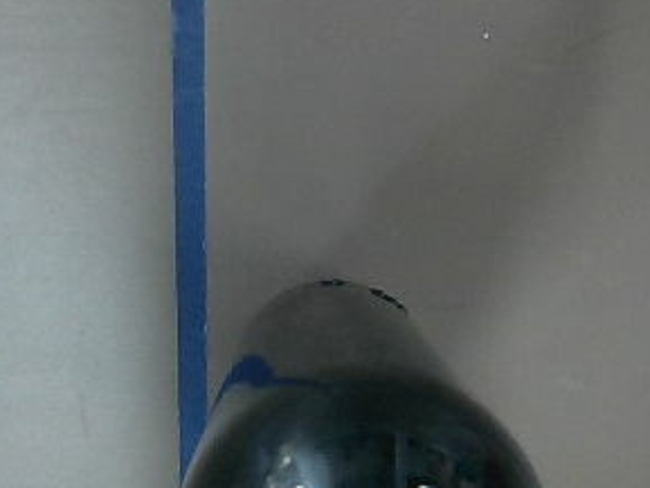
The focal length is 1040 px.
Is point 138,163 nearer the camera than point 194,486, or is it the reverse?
Point 194,486, by the look of it.

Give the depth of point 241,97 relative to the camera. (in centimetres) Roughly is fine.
The camera is 33 cm from point 241,97.

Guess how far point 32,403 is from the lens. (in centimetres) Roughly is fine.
About 35 cm from the camera.

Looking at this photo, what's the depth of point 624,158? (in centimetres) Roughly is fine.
Around 35 cm.

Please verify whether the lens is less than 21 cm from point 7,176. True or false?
False.

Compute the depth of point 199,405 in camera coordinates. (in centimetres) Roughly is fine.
Looks like 36 cm.

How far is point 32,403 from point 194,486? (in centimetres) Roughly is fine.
Looks like 17 cm.

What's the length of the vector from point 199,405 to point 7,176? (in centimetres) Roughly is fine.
Just about 10 cm.

